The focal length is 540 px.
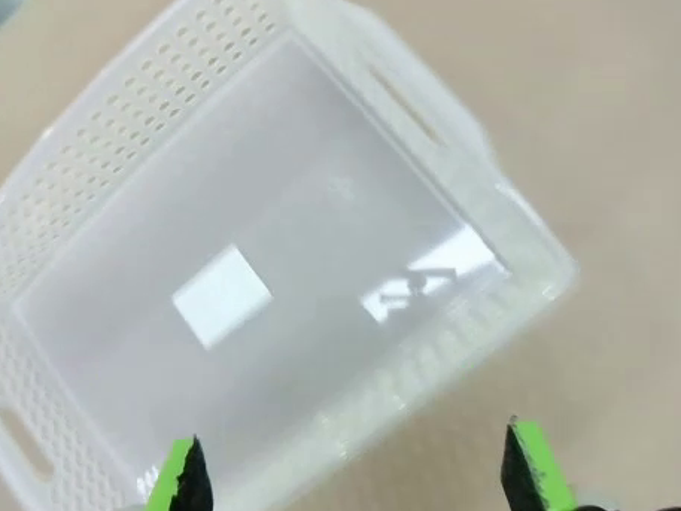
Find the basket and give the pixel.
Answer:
(133, 85)

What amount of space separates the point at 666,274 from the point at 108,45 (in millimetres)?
370

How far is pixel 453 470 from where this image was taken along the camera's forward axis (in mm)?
281

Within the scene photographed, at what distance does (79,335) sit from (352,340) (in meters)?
0.160

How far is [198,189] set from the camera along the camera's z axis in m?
0.293

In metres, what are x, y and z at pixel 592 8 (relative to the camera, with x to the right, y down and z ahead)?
(0.161, -0.159, 0.296)

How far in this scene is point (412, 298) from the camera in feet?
0.941

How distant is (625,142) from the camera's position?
11.39 inches

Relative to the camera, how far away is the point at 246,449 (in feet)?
0.932

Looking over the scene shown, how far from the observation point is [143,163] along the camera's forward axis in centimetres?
29.5

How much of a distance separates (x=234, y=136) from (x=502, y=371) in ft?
0.649

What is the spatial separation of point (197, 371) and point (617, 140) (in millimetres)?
278

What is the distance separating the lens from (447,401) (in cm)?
28.4

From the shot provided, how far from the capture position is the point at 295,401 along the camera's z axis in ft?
0.935

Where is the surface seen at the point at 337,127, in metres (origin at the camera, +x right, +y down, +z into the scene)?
(-0.001, -0.071, 0.294)
